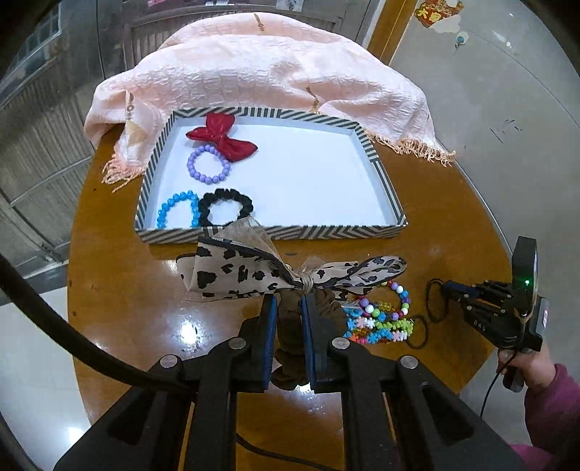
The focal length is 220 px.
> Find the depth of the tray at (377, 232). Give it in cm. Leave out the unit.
26.8
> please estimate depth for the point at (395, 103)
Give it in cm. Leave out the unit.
35.4
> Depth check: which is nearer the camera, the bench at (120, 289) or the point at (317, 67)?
bench at (120, 289)
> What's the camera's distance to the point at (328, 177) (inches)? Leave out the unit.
12.5
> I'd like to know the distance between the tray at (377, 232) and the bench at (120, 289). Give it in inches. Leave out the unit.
12.5
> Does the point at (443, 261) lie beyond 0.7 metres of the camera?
No
